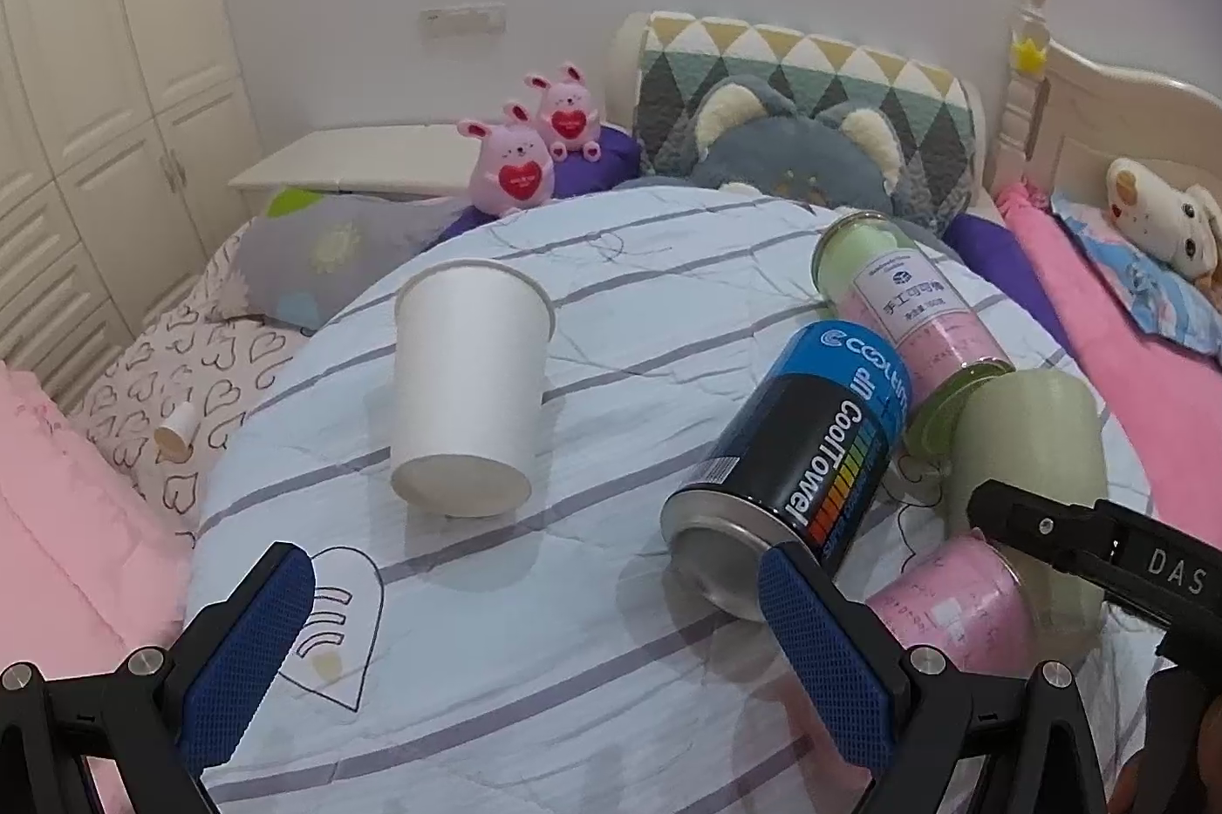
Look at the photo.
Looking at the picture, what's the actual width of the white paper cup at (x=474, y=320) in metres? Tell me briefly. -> I'd put it at 0.056 metres.
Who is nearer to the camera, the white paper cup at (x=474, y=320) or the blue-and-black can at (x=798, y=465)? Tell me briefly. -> The closer one is the blue-and-black can.
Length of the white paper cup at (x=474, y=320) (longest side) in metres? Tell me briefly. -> I make the white paper cup at (x=474, y=320) about 0.102 metres.
